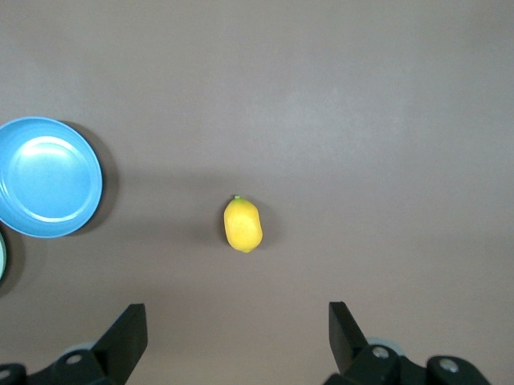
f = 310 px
Query: I need to know whether the lemon is narrow enough for fingers that open to 2 centimetres. Is it? Reply YES or NO.
Result: NO
Query: In the photo, does the blue plate at [50, 174] lie right or left of the lemon?
Result: left
